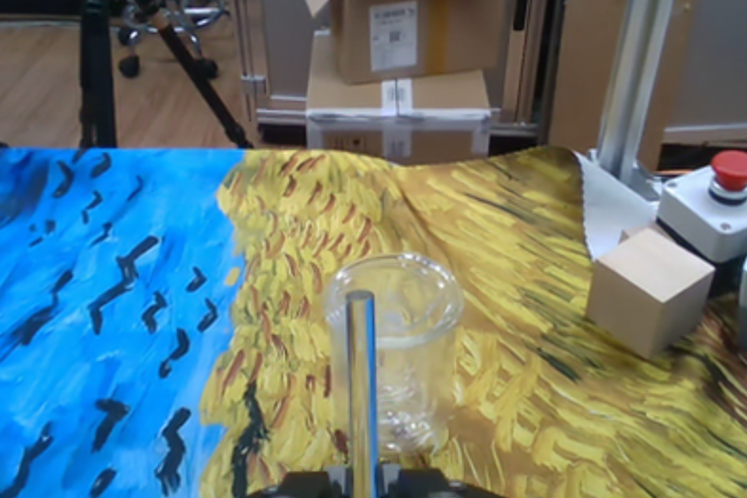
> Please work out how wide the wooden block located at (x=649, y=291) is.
Around 89 mm, I'd say.
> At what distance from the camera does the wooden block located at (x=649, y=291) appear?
The wooden block located at (x=649, y=291) sits about 590 mm away.
